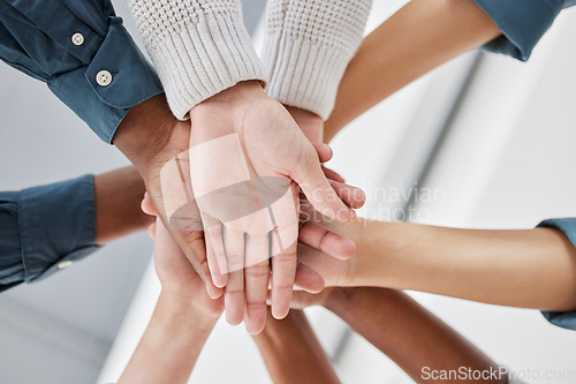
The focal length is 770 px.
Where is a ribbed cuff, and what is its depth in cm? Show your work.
Pixel: (204, 60)
Edge pixels: (160, 78), (250, 39)
Span in the image = sqrt((250 - 160)**2 + (78 - 39)**2) = 98 px
Real span ~ 7.3 cm
Depth = focal length * real span / span in the image = 770 * 7.3 / 98 = 57.4 cm
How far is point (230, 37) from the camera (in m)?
0.58
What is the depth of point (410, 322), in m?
0.69
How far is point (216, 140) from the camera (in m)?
0.59
